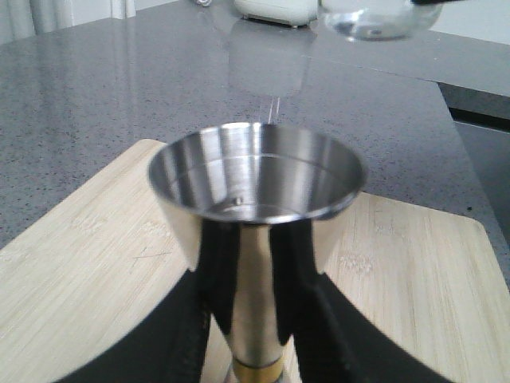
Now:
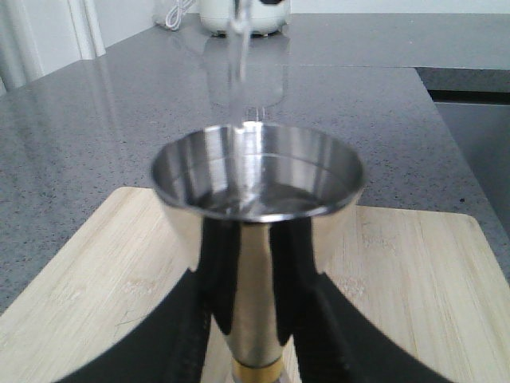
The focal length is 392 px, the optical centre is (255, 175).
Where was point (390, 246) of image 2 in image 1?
[399, 235]
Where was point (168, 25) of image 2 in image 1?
[200, 0]
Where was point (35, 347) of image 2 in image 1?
[56, 264]
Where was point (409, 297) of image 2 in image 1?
[413, 281]
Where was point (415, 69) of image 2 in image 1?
[438, 84]
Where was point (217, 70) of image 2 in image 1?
[244, 51]
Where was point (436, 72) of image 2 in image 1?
[457, 90]
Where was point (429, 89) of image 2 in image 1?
[448, 106]
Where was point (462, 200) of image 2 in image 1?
[469, 209]
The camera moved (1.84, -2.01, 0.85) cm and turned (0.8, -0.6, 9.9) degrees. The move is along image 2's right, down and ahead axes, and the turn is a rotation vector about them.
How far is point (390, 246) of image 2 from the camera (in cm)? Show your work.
In image 1: (399, 235)
Lens distortion: small
With the camera's turn undone = (399, 235) rotated by (-0.8, 0.6, -9.9) degrees = (413, 215)
Shift in y = 215 - 246 = -31 px
Pixels from centre = 215 - 175 = 40 px
Depth = (focal length * move down - pixels from centre * move ahead) / shift = (392 * (-2.01) - 40 * 0.85) / (-31) = (-787.92 - 34) / (-31) = -821.92 / (-31) = 26.5 cm
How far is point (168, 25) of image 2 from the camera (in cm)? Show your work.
In image 1: (200, 0)
Lens distortion: small
With the camera's turn undone = (200, 0) rotated by (-0.8, 0.6, -9.9) degrees = (176, 18)
Shift in x = 176 - 168 = 8 px, too small to triangulate
Depth by eye: about 100.9 cm
